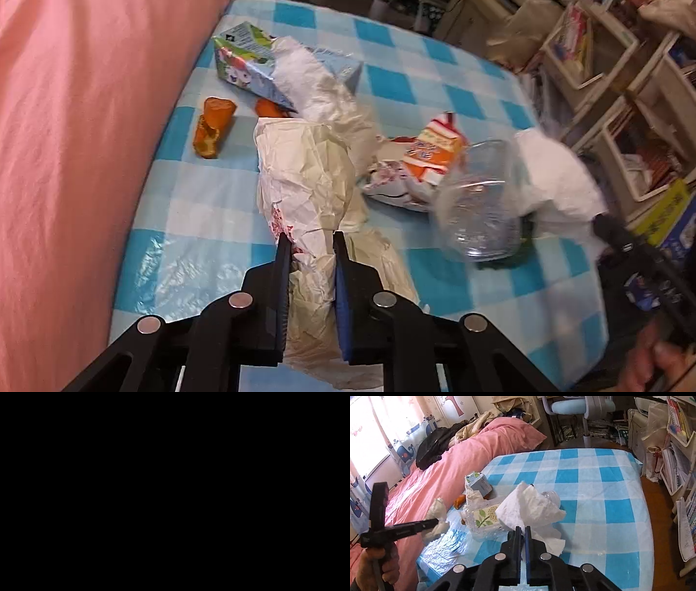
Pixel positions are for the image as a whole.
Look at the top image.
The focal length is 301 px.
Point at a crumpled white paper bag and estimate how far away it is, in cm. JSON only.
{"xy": [310, 181], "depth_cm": 10.7}
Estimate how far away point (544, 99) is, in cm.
78.3
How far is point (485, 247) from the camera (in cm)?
16.5
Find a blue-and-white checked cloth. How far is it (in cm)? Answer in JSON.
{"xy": [427, 74], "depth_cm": 35.7}
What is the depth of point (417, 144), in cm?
25.7
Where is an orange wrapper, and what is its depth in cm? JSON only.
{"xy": [212, 133], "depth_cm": 20.9}
